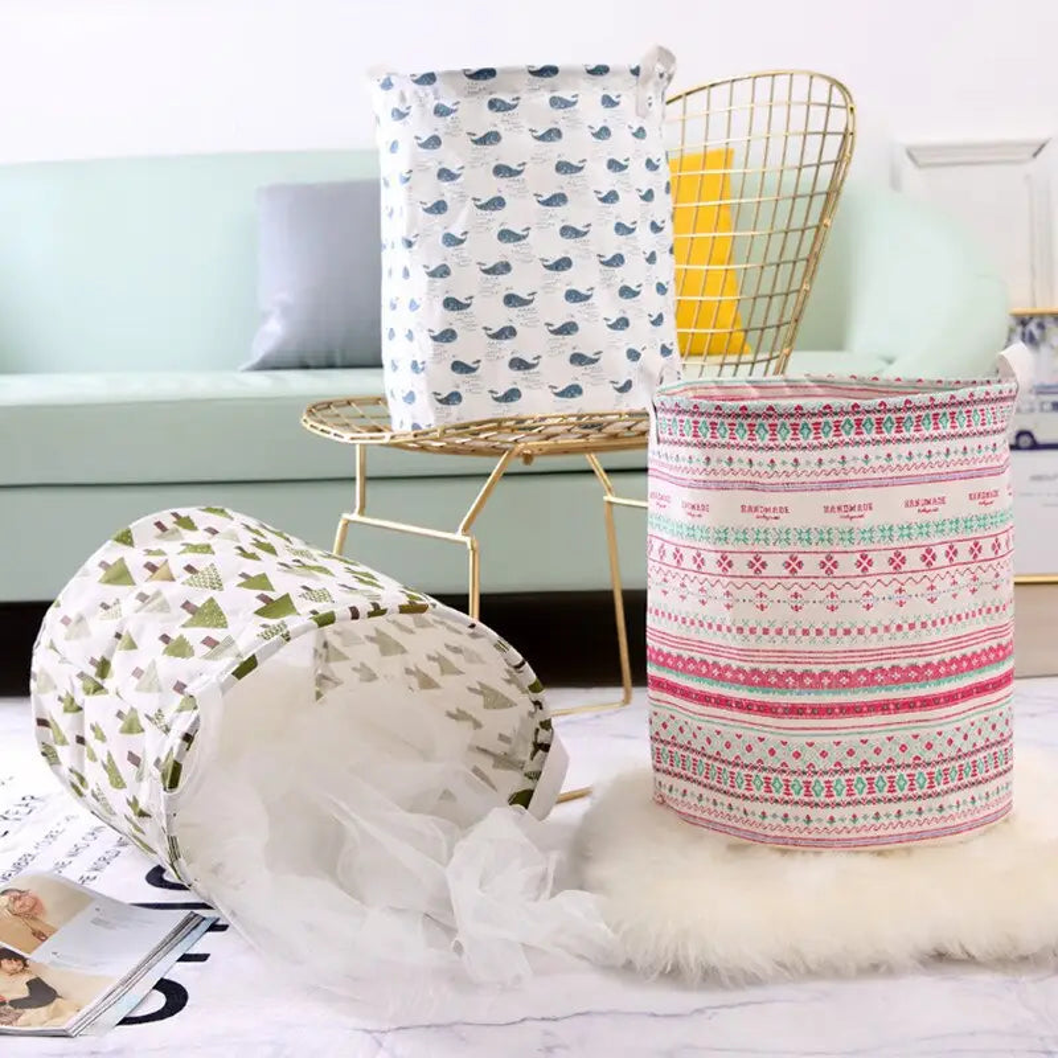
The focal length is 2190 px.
At what distance from the camera does the basket handle loop at (653,80) appear, in meters? Format: JSON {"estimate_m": 2.79}
Before the grasp: does the pink patterned storage basket at (833,609) fit within a 0.25 m grip aperture? Format: JSON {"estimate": false}
how far apart the gray throw pillow at (319,277) and the yellow throw pillow at (704,250)
Answer in meters. Format: JSON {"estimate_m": 0.70}
From where this photo was taken, how far away is the pink patterned storage basket at (833,609), in meters? Format: JSON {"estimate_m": 2.42}
